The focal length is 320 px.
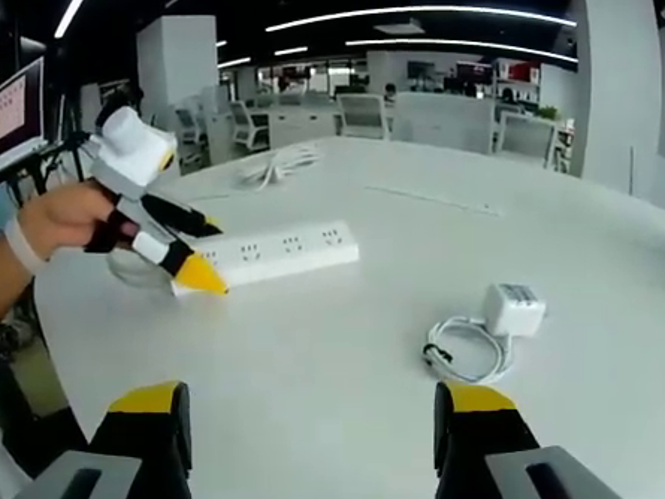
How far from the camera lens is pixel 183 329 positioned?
25.3 cm

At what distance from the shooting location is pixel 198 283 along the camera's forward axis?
0.887 ft

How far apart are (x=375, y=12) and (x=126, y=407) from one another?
5.468 m

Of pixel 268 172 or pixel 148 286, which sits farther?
pixel 268 172

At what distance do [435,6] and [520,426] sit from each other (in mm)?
5142

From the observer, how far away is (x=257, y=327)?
0.847 ft

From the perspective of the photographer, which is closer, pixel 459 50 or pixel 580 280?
pixel 580 280

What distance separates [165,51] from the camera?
10.912 ft

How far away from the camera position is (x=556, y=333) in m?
0.231

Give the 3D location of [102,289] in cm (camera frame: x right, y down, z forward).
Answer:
(-27.5, 4.7, 30.5)

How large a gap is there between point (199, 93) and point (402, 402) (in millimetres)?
4483

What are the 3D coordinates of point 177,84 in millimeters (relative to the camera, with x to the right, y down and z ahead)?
(-2094, -2291, 3533)

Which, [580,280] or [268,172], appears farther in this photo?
[268,172]

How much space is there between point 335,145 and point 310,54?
15.910 feet

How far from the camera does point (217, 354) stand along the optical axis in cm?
22.9

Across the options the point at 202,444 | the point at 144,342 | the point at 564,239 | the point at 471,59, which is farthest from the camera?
the point at 471,59

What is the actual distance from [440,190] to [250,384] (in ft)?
1.677

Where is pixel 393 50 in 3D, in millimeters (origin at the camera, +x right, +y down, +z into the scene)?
(1107, -3434, 4606)

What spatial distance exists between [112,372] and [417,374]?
242 mm

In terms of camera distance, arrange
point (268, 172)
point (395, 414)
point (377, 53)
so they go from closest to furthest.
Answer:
point (395, 414) → point (268, 172) → point (377, 53)

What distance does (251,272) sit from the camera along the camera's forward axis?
314 mm

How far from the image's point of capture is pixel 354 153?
900mm

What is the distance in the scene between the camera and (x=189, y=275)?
0.268 metres
